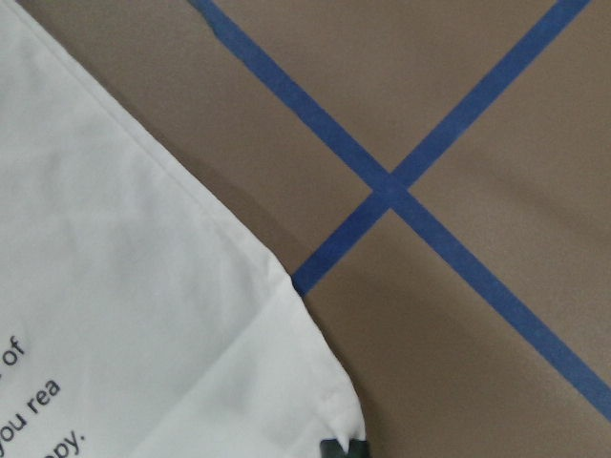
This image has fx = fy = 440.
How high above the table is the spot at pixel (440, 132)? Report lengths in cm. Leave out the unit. 0.0
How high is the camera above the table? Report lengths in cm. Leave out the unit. 18.7
